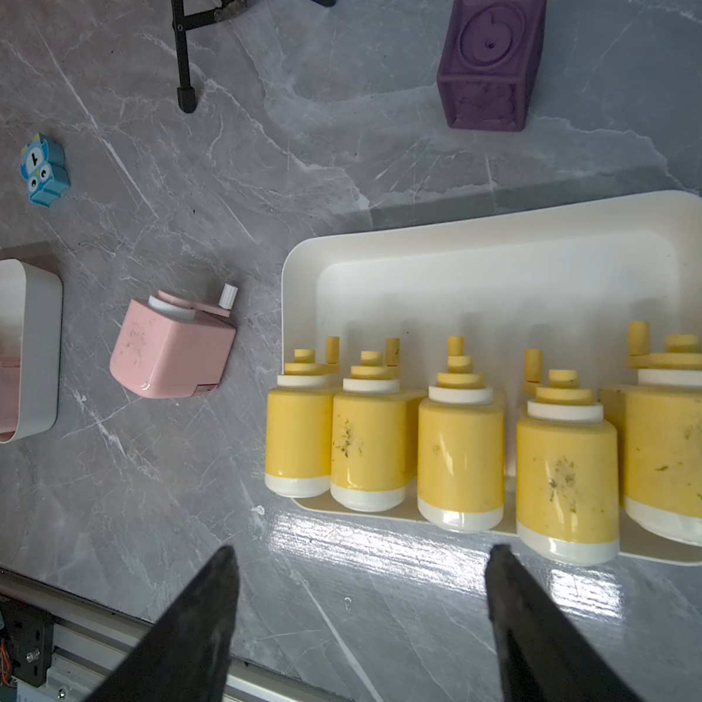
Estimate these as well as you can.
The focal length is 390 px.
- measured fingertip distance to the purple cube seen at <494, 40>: 27.9 centimeters
